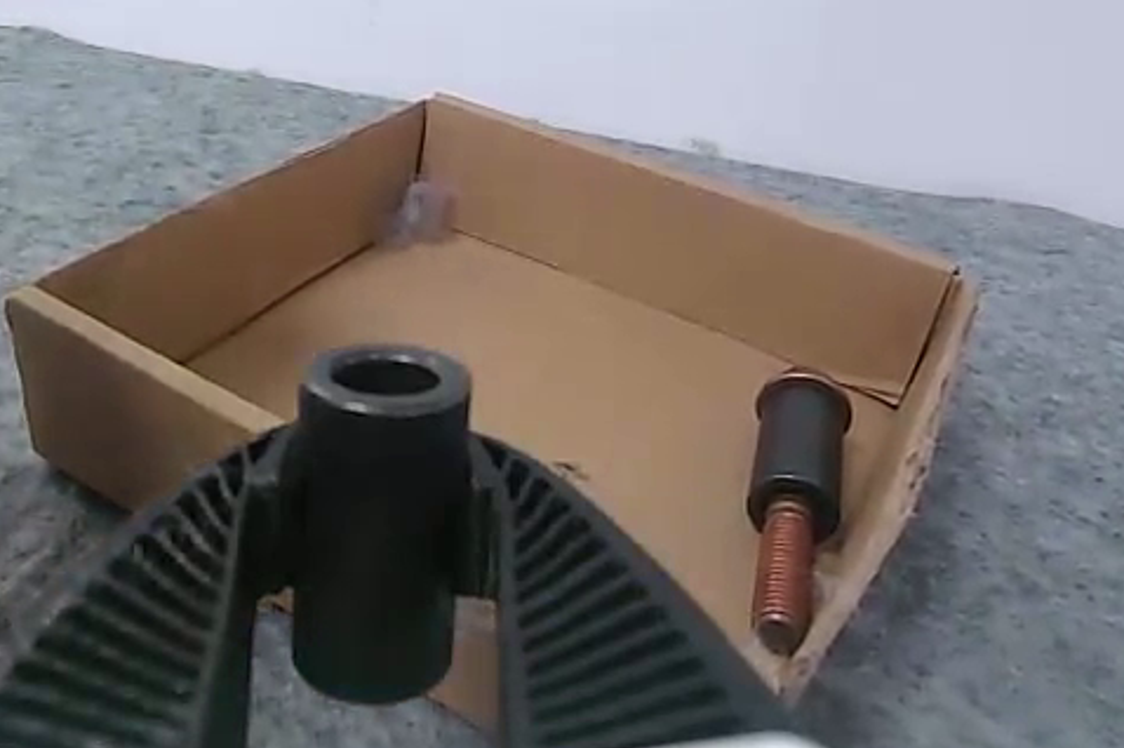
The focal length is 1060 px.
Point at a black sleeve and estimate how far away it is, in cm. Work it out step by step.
Position in the image: (379, 516)
Opposite edges: (279, 532), (478, 516)
Size in pixels = √((478 − 279)² + (532 − 516)²) = 200 px
Real size ≈ 2.2 cm
Depth = focal length × real size ÷ size in pixels = 1060 × 2.2 ÷ 200 = 11.7 cm
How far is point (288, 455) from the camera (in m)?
0.118
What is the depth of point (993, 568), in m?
0.210
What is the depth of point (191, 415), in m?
0.181
